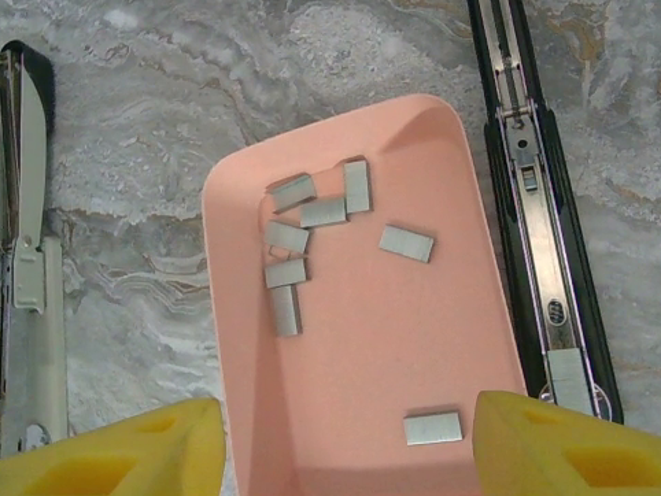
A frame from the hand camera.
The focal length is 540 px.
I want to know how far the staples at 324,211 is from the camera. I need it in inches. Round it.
The depth is 11 in.
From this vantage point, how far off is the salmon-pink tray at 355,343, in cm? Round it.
Maybe 27 cm.
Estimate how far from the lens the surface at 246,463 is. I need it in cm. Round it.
25 cm or so.
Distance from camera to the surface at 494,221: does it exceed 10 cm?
Yes
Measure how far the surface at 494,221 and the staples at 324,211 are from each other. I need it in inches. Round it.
My estimate is 3 in.
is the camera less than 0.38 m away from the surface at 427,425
Yes
